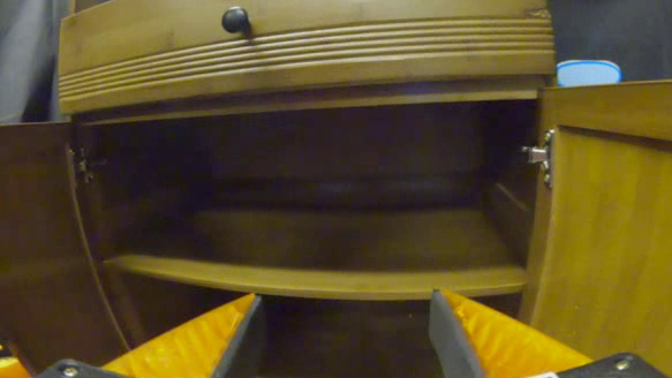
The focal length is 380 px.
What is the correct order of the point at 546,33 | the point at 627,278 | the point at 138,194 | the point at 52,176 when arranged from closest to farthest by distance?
the point at 627,278, the point at 546,33, the point at 52,176, the point at 138,194

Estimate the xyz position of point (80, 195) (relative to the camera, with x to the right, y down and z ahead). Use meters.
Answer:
(-0.336, 0.021, 0.407)

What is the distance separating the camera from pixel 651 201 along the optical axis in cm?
13.6

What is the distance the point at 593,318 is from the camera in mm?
188

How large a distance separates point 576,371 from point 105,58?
467mm

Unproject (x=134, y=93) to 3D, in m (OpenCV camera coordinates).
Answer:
(-0.213, -0.107, 0.337)

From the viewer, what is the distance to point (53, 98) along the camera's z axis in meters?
0.791

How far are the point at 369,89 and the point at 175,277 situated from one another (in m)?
0.335

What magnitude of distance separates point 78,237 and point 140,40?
29.8 centimetres

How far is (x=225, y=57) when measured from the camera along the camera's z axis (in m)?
0.304

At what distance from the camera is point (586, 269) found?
0.208m

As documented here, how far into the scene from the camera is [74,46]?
1.116ft

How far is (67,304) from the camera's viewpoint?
370mm

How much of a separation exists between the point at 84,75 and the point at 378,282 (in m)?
0.433

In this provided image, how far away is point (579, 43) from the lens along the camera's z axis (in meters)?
0.613

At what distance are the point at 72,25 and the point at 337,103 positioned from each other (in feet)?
1.184

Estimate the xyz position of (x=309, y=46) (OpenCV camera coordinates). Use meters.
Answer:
(-0.023, -0.134, 0.287)

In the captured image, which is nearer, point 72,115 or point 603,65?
point 72,115

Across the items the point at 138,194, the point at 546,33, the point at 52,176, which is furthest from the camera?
the point at 138,194

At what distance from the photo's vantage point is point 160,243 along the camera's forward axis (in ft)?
1.720

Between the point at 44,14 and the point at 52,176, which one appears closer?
the point at 52,176

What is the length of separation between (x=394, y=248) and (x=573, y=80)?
0.562 m

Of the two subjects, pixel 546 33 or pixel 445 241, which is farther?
pixel 445 241
